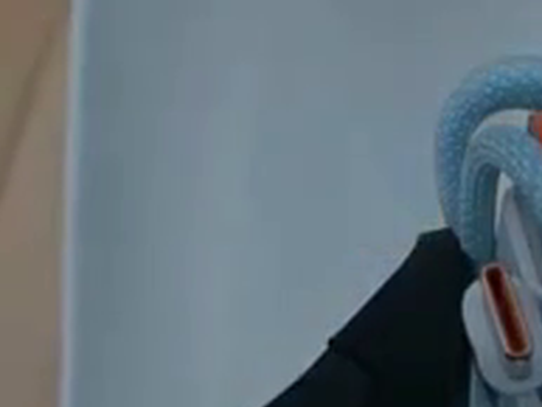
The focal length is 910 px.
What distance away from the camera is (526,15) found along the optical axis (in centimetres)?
16.3

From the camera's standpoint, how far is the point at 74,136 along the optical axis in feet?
0.596

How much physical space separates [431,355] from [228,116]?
0.351 feet

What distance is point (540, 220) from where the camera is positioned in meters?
0.086

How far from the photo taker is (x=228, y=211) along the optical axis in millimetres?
182

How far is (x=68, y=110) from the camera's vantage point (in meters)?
0.180

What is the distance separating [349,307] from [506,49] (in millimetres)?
61

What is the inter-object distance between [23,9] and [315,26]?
0.053 meters

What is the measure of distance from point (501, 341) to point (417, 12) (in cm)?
9.3

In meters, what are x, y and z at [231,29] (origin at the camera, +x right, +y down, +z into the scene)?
(-0.007, -0.032, 0.170)

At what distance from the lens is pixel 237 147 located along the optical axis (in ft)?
0.580

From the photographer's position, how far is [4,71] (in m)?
0.180

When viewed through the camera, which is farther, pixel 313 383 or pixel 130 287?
pixel 130 287

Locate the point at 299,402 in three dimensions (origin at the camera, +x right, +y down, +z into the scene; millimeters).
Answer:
(2, 14, 69)

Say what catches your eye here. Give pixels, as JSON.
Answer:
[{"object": "silver-grey cable", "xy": [529, 248]}]

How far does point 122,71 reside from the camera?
17.6cm

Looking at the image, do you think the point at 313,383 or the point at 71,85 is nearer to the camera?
the point at 313,383
